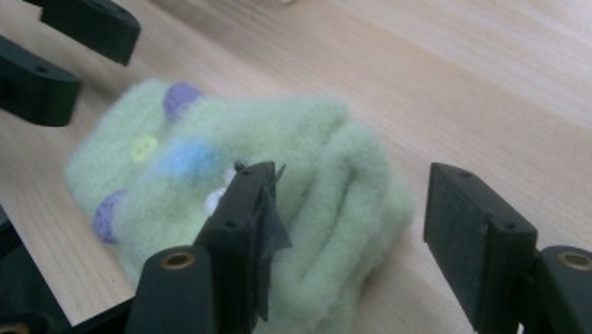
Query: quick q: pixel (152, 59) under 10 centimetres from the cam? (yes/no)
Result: no
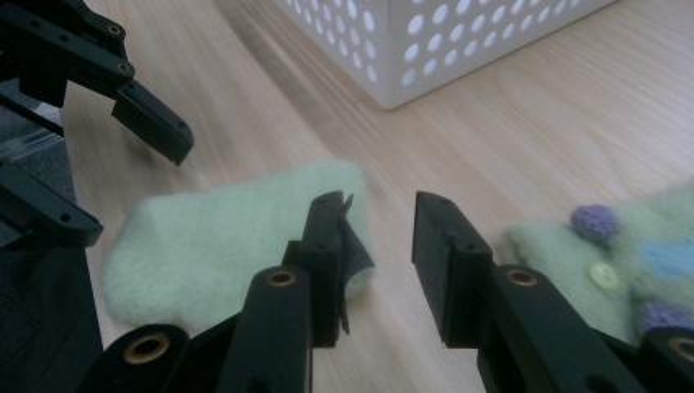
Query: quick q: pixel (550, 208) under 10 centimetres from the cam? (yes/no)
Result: no
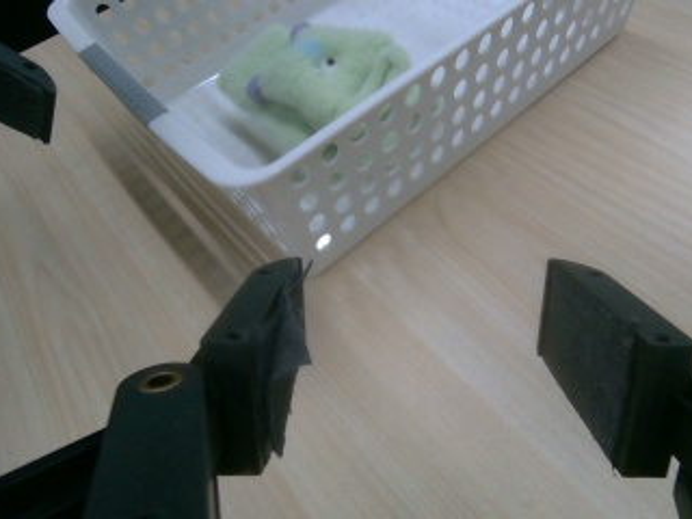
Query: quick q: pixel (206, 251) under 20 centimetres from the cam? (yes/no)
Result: no
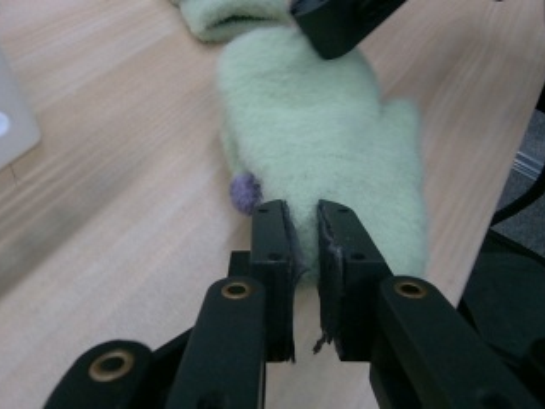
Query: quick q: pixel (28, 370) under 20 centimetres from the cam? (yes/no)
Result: yes
